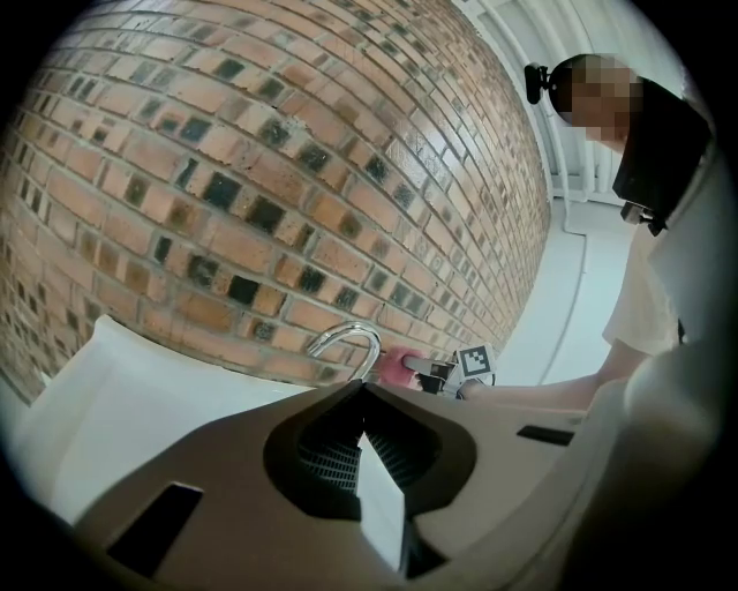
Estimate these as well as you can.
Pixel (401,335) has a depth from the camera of 46.6 cm.
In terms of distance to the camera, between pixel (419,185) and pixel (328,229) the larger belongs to pixel (419,185).
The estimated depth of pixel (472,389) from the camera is 28.6 cm.
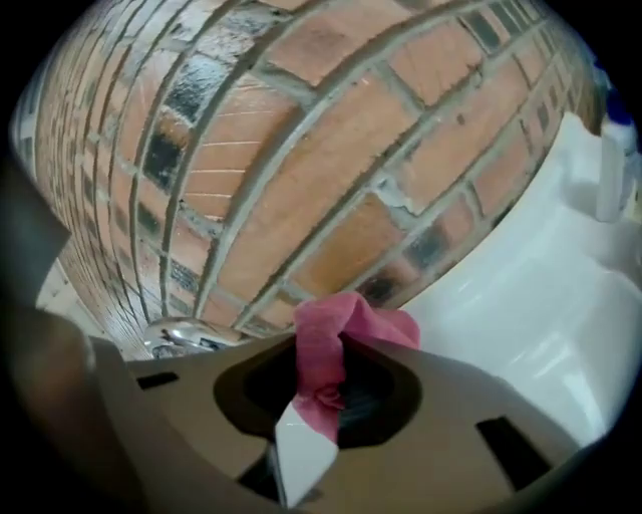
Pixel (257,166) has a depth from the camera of 9.4 cm.
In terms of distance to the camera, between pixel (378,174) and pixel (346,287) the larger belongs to pixel (346,287).
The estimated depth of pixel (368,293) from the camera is 16.0 cm.
